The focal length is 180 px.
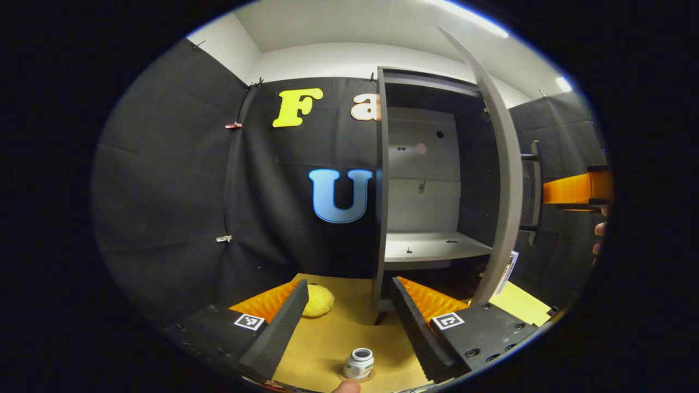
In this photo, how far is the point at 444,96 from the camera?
1.467 feet

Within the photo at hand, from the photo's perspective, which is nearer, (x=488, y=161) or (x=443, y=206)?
(x=488, y=161)

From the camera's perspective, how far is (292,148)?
864 mm

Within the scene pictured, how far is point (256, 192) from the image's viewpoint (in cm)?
86.7

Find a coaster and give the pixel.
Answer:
(368, 378)

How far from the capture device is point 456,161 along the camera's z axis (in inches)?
25.12

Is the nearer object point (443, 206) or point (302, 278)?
point (443, 206)

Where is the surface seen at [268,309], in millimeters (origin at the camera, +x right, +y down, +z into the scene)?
(-54, 86, 87)

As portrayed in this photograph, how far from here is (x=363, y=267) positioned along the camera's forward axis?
2.872 ft

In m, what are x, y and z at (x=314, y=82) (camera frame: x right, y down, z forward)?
(-0.216, -0.851, 0.876)

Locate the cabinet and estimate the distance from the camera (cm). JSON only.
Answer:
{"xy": [382, 262], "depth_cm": 41.2}

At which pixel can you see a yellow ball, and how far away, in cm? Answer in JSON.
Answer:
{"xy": [319, 300], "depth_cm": 51.6}

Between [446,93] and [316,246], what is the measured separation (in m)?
0.969

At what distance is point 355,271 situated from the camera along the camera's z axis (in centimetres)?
87.8

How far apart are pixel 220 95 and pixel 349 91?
796 millimetres

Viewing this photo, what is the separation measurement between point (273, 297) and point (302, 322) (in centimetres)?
57.1

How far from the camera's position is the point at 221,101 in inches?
26.10

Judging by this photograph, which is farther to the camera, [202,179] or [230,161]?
[230,161]

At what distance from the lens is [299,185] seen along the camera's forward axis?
2.841 ft

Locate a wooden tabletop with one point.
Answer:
[327,333]

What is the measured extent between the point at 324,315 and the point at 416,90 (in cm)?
97.7
